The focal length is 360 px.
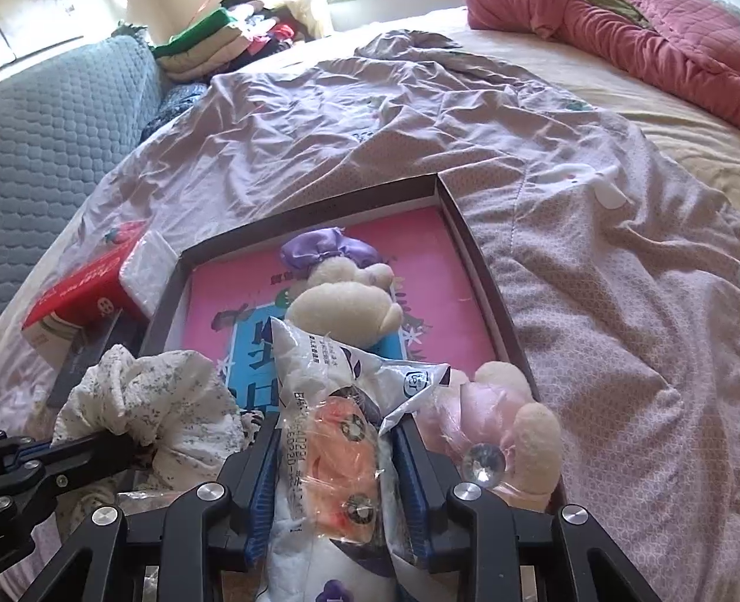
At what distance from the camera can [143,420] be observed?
0.374 feet

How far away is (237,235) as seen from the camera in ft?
0.92

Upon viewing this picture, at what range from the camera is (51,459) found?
8.3cm

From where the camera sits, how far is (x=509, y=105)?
0.37 meters

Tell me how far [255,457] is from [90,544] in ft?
0.17

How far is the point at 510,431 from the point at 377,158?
0.29 meters

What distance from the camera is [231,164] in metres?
0.46

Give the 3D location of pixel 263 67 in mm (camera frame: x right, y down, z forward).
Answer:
(-395, -933, 1173)

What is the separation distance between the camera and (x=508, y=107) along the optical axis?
357 mm

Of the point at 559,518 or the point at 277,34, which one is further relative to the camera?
the point at 277,34

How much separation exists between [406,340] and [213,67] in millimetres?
1876

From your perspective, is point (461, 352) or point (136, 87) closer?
point (461, 352)

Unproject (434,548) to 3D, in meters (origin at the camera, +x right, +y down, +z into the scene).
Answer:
(0.015, 0.052, 0.063)

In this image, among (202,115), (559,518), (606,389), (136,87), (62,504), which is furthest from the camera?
(136,87)

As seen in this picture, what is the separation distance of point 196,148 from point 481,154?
50.8 cm

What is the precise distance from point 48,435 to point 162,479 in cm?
26.6

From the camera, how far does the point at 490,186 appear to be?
28.3 cm

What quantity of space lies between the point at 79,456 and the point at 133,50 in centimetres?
191.2

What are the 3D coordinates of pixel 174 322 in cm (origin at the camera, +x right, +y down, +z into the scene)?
(-15.0, 1.5, 25.1)

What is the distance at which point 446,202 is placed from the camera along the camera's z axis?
0.810 ft

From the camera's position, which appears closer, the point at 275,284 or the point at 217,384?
the point at 217,384

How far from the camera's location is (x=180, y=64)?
4.480 feet

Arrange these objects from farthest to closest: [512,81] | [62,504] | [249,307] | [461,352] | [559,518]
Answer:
[512,81] > [249,307] > [461,352] > [62,504] > [559,518]
